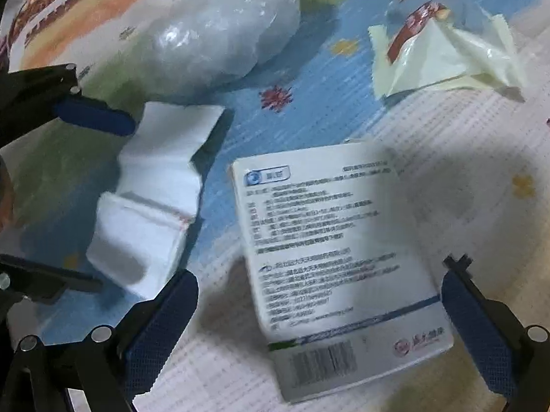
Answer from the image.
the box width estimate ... 0.069 meters
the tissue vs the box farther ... the tissue
